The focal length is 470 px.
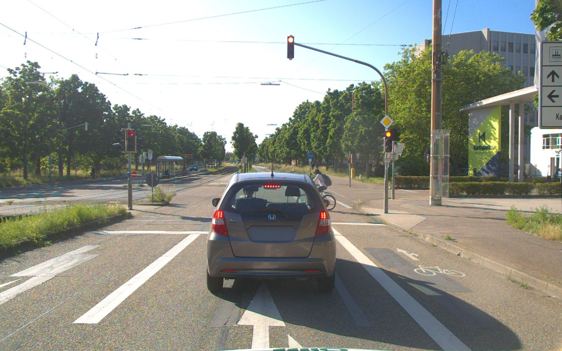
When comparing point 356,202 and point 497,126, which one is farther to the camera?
point 497,126

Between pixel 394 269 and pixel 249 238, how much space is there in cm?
307

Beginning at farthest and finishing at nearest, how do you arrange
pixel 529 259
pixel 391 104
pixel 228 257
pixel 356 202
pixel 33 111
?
pixel 391 104, pixel 33 111, pixel 356 202, pixel 529 259, pixel 228 257

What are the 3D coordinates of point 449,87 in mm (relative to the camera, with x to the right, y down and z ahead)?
(18946, -9368, 54731)

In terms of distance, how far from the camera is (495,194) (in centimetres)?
3198

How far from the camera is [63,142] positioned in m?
65.3

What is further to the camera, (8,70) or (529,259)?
(8,70)

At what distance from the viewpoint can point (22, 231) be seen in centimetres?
969

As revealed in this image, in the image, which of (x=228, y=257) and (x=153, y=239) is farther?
(x=153, y=239)

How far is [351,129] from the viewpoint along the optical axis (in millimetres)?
52497

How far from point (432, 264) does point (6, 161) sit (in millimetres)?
61274

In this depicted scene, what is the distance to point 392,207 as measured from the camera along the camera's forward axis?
69.9 ft

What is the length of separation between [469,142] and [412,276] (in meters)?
49.8

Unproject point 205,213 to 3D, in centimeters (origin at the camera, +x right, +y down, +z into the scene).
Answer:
(-297, 146, 1750)

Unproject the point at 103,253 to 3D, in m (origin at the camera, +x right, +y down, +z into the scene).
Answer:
(-3.43, 1.45, 8.90)

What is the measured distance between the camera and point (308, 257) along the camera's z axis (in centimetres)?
577

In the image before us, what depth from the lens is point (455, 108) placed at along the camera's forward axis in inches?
2062

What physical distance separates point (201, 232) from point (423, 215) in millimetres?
9015

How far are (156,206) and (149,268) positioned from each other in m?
13.9

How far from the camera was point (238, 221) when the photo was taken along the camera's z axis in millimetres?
5731

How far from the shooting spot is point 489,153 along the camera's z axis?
164 feet

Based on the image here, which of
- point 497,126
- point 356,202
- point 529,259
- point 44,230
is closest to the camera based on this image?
point 529,259

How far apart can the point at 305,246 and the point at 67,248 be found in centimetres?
597
